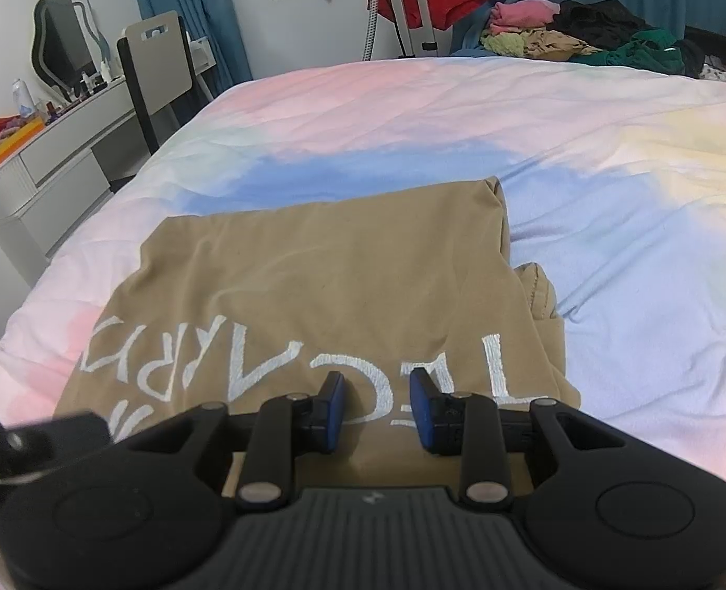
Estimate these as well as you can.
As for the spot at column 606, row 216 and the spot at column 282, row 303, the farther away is the spot at column 606, row 216.
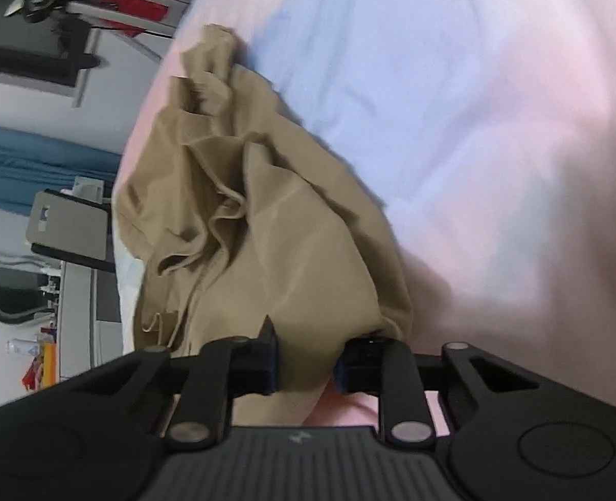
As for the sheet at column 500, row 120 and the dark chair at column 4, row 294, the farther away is the dark chair.
